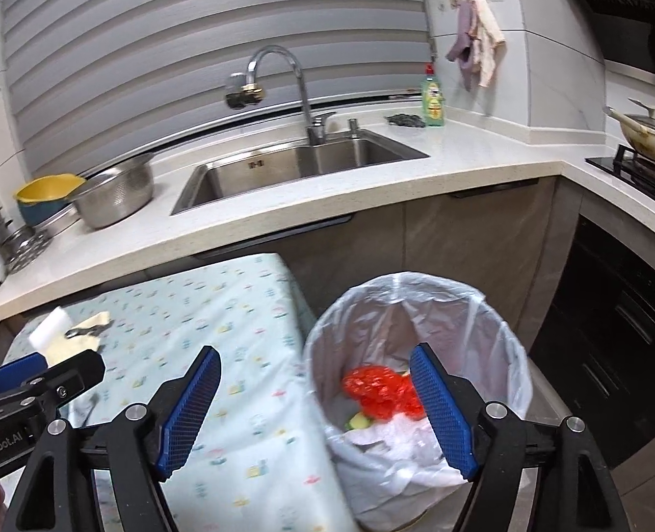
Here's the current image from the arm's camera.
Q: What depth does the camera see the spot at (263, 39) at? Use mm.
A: The depth is 790 mm.
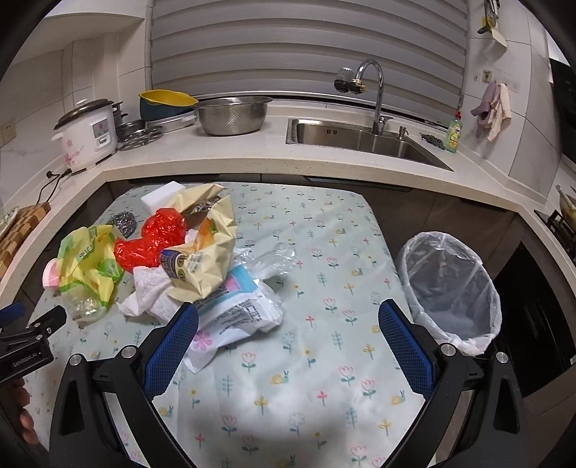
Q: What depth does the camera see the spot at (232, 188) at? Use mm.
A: The depth is 508 mm.
